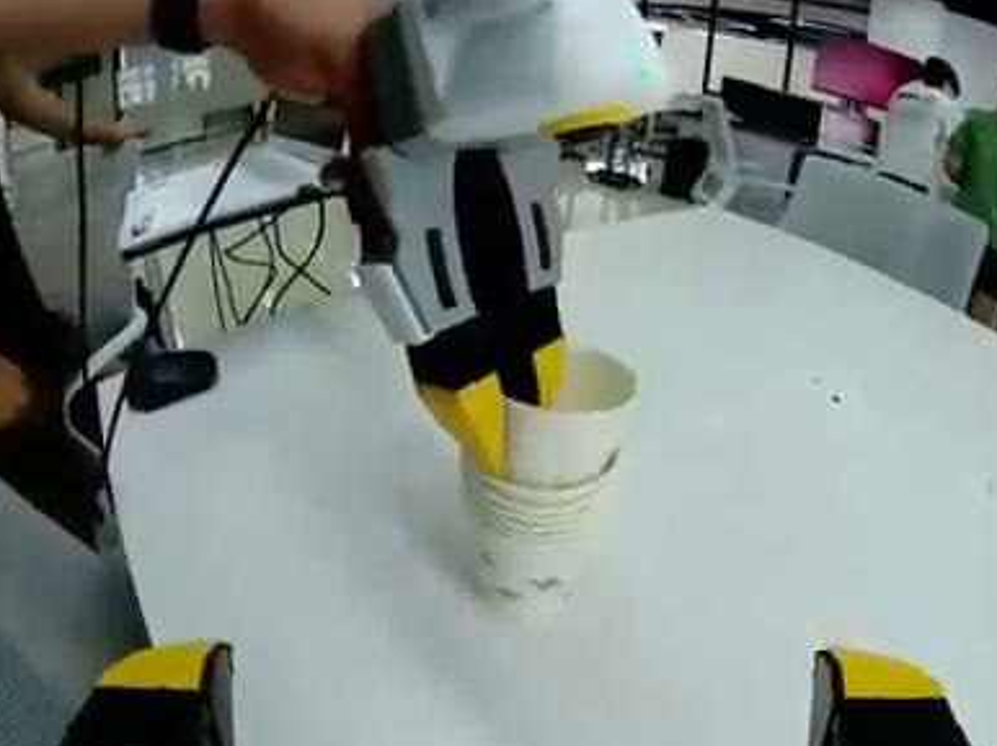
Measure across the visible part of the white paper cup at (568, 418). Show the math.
True size ≈ 4.7 cm
Edge pixels: (507, 418), (626, 418)
Size in pixels = 626 − 507 = 119 px
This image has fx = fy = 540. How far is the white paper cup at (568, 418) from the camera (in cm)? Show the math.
Depth = focal length × true size / size in pixels = 540 × 4.7 / 119 = 21.3 cm
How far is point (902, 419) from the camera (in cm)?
47.4
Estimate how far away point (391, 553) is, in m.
0.320
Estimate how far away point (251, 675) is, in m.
0.237
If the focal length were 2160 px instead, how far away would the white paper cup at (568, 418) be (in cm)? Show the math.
Depth = focal length × true size / size in pixels = 2160 × 4.7 / 119 = 85.3 cm
